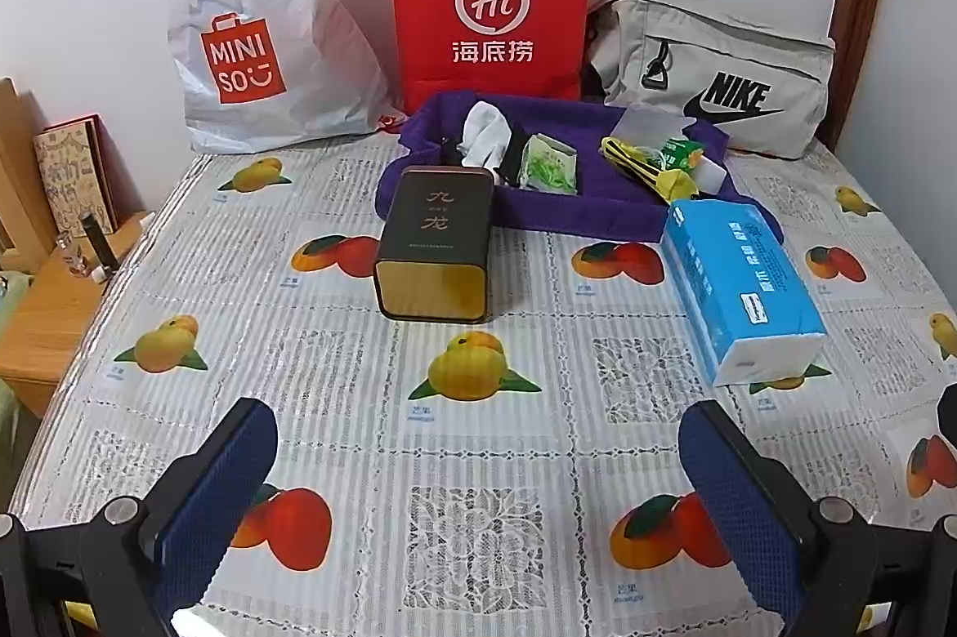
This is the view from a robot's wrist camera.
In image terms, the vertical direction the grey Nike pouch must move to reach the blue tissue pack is down.
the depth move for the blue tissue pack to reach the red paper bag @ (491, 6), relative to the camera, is farther
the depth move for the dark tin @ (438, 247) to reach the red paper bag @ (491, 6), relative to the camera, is farther
